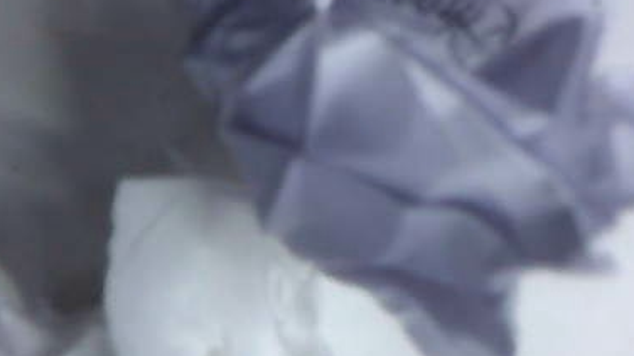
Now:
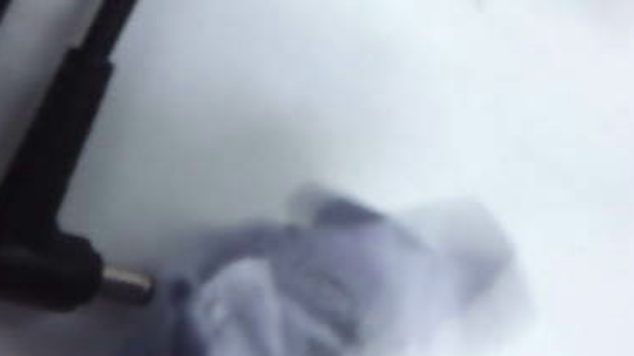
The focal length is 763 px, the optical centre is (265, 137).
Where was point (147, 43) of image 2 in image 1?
out of view
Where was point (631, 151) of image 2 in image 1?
out of view
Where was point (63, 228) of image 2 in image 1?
out of view
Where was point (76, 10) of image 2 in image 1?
out of view
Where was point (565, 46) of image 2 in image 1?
out of view
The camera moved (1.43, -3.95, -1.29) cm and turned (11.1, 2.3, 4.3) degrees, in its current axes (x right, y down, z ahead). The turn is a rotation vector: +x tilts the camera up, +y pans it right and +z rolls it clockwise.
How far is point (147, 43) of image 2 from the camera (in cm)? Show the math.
Match in image 1: out of view, so can't triangulate
Depth ~ 10.9 cm
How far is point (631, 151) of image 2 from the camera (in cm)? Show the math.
Match in image 1: out of view, so can't triangulate
Depth ~ 12.4 cm
